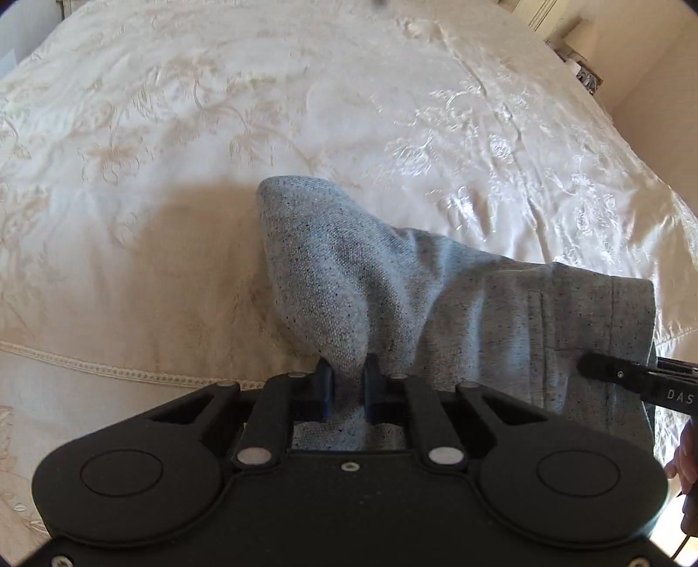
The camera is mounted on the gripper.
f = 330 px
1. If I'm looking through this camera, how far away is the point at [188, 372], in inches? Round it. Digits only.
7
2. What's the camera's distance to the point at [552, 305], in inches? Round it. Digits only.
7
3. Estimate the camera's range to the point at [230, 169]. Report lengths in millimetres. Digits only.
240
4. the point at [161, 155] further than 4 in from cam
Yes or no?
yes
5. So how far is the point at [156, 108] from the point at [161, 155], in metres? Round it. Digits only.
0.08
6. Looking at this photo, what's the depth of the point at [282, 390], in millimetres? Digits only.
91
